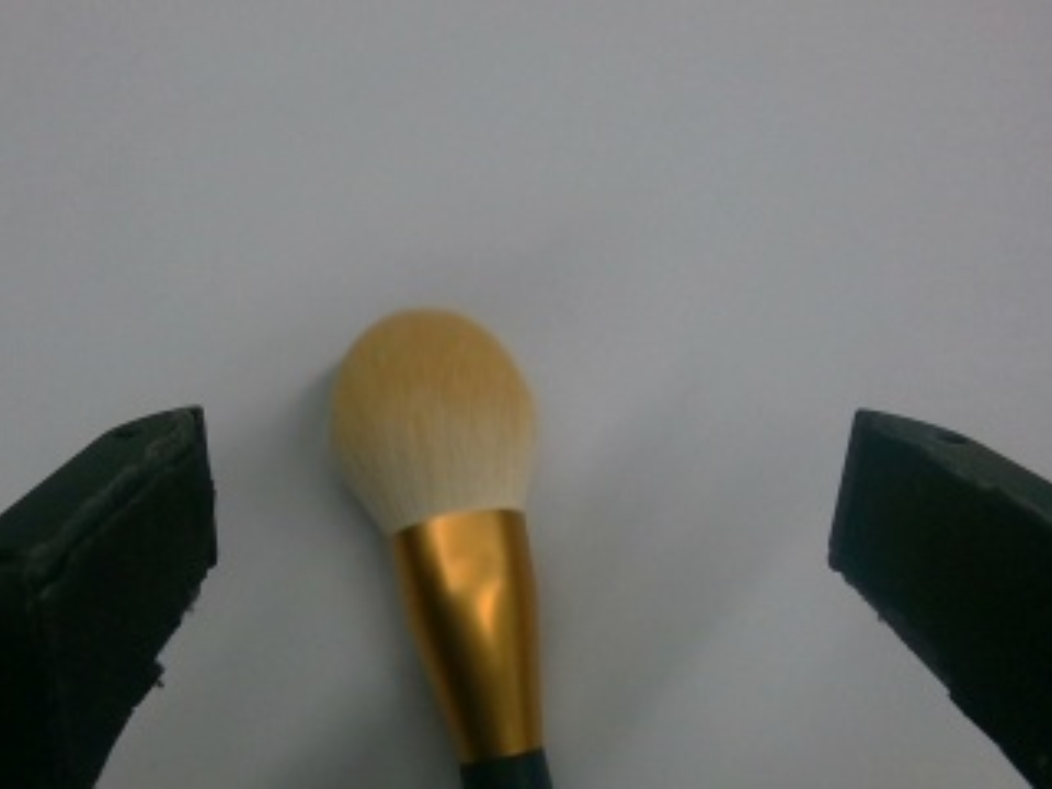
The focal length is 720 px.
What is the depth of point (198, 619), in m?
0.161
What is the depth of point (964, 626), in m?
0.076
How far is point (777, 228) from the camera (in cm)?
20.7
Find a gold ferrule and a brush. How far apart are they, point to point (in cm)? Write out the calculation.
Gold ferrule: pixel (461, 557), depth ~ 14.4 cm
Brush: pixel (432, 425), depth ~ 14.8 cm
Offset in the image plane ~ 2.7 cm
Depth offset = 14.8 - 14.4 = 0.4 cm
Straight-line distance = sqrt(offset in the image plane**2 + depth offset**2) = sqrt(2.7**2 + 0.4**2) = 2.7 cm
